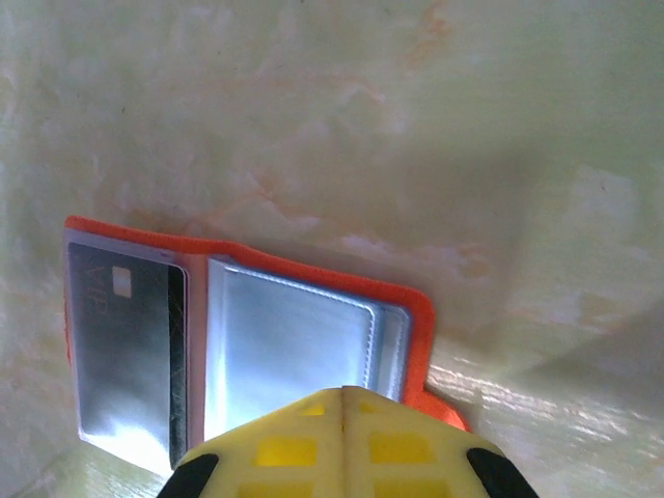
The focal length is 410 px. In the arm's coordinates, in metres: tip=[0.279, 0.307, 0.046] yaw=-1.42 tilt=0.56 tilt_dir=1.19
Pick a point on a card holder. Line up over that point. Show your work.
Card holder: pixel (197, 336)
Where the gripper would land: (382, 367)
Offset right in the image ≈ -0.066 m
Offset up in the image ≈ 0.000 m
Image right, in the arm's axes = (cos(yaw), sin(yaw)) = (cos(-1.42), sin(-1.42)) = (0.150, -0.989)
Image up, in the arm's axes = (-sin(yaw), cos(yaw)) = (0.989, 0.150)
Move = offset right × image right + offset up × image up = -0.066 × (0.150, -0.989) + 0.000 × (0.989, 0.150) = (-0.010, 0.065) m
New position = tip + move = (0.279, 0.307) + (-0.010, 0.065) = (0.269, 0.372) m
Distance to move = √((-0.010)² + 0.065²) = 0.066 m
Lined up to begin with (within 0.02 m)? 0.066 ≥ 0.02, so no
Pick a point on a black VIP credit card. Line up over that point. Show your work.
Black VIP credit card: pixel (128, 316)
Where the gripper would land: (382, 367)
Offset right in the image ≈ -0.094 m
Offset up in the image ≈ 0.004 m
Image right, in the arm's axes = (cos(yaw), sin(yaw)) = (cos(-1.42), sin(-1.42)) = (0.150, -0.989)
Image up, in the arm's axes = (-sin(yaw), cos(yaw)) = (0.989, 0.150)
Move = offset right × image right + offset up × image up = -0.094 × (0.150, -0.989) + 0.004 × (0.989, 0.150) = (-0.010, 0.094) m
New position = tip + move = (0.279, 0.307) + (-0.010, 0.094) = (0.269, 0.401) m
Distance to move = √((-0.010)² + 0.094²) = 0.095 m
Lined up to begin with (within 0.02 m)? 0.095 ≥ 0.02, so no
